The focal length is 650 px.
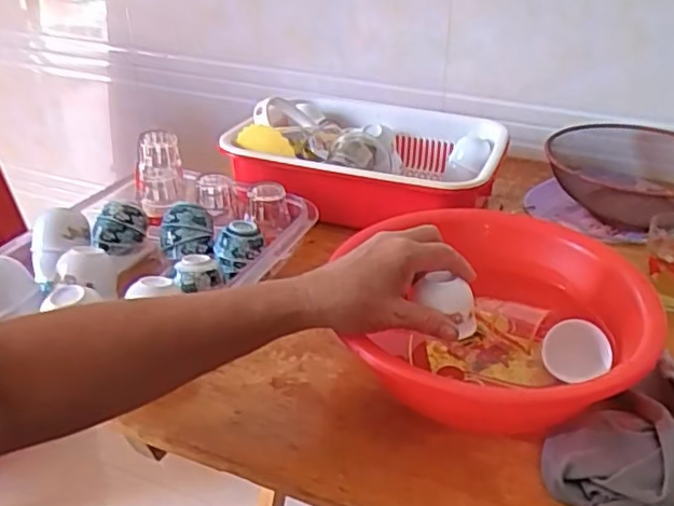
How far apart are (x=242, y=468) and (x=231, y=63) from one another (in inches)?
29.92

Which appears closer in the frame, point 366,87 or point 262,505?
point 262,505

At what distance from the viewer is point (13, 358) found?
1.335ft

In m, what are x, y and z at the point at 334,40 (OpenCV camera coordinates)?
(-0.003, -0.331, 1.005)

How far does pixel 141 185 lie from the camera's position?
70.1cm

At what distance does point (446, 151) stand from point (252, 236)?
1.192ft

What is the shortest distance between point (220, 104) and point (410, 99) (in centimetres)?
34.6

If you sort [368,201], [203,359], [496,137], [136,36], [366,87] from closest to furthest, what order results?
[203,359]
[368,201]
[496,137]
[366,87]
[136,36]

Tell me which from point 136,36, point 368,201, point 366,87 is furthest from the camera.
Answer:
point 136,36

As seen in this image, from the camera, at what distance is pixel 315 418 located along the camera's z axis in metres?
0.509

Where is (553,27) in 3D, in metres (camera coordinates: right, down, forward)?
(0.297, -0.309, 0.861)

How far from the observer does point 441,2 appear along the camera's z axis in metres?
0.935

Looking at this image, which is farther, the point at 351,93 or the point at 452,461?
the point at 351,93

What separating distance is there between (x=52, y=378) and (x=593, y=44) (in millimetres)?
797

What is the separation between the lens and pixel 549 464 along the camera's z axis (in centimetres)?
44.3

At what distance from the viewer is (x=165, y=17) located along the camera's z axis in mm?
1186

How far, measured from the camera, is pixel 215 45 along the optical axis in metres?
1.087

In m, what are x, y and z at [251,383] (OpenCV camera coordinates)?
(-0.069, 0.108, 0.542)

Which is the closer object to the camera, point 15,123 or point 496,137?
point 496,137

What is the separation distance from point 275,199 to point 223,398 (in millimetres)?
230

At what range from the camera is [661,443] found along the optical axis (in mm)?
429

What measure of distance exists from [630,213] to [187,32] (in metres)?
0.789

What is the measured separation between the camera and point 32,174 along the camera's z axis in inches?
54.02
